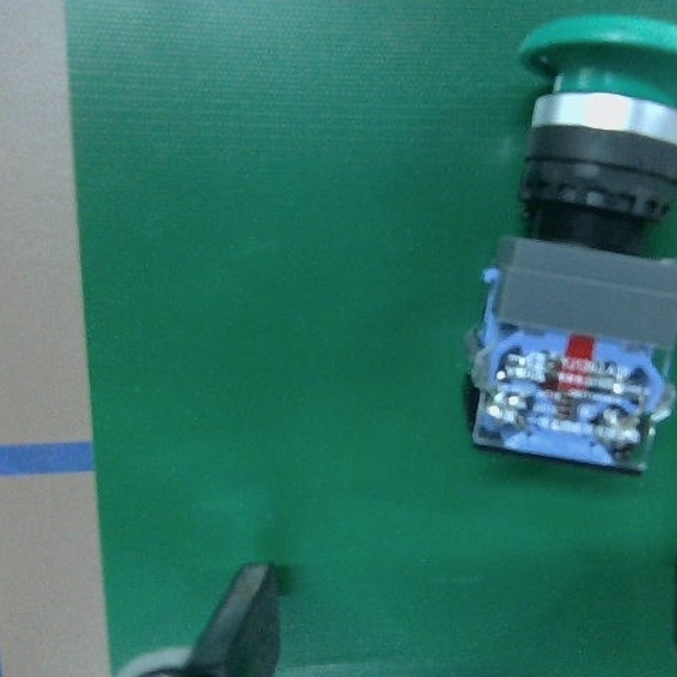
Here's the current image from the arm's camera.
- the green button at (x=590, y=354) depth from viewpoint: 0.121 meters
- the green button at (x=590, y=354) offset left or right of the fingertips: 0.019 meters to the right
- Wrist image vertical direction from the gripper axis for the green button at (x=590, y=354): Up
